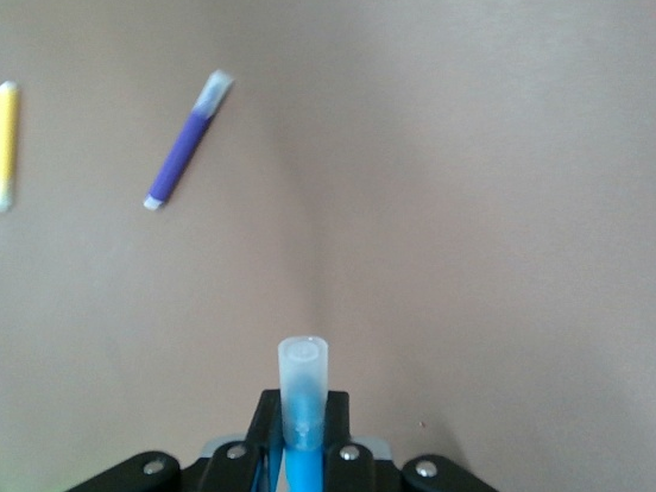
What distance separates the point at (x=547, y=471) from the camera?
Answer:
approx. 29.5 cm
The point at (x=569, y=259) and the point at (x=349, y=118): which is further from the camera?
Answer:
the point at (x=349, y=118)
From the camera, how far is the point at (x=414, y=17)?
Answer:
approx. 31.5 cm
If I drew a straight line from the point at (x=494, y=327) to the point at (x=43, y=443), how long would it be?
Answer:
approx. 51.4 cm
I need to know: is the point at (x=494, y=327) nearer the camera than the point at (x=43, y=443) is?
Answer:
yes
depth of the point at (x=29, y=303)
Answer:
approx. 51.4 cm
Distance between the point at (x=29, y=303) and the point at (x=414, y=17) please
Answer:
approx. 49.2 cm
